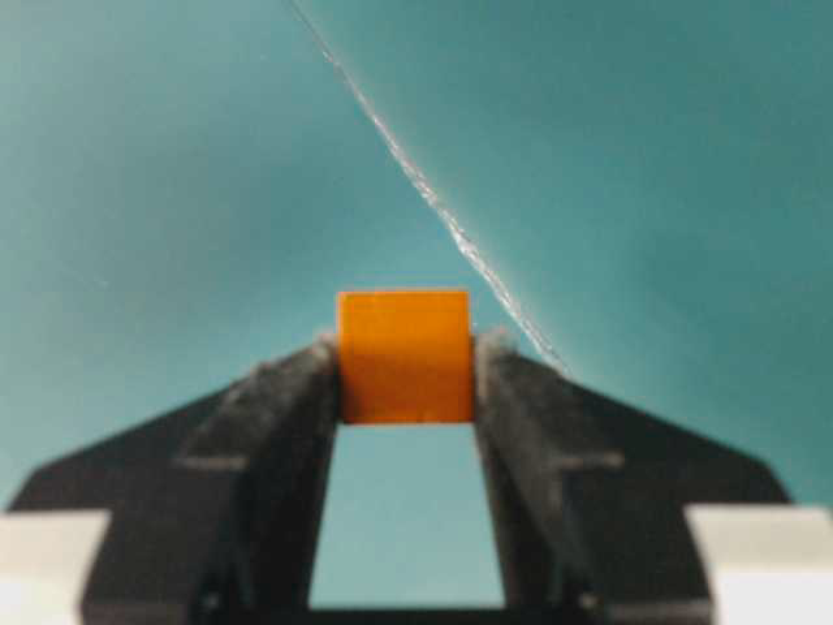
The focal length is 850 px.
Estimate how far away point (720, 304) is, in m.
0.29
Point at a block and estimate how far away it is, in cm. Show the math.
Location: (404, 339)
Endpoints: (404, 292), (407, 422)
Span in the image = √((407 - 404)² + (422 - 292)²) = 130 px
Real span ≈ 2.3 cm
Distance = focal length × real span / span in the image = 850 × 2.3 / 130 = 15.0 cm
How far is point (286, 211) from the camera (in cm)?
32.8
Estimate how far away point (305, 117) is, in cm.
33.4
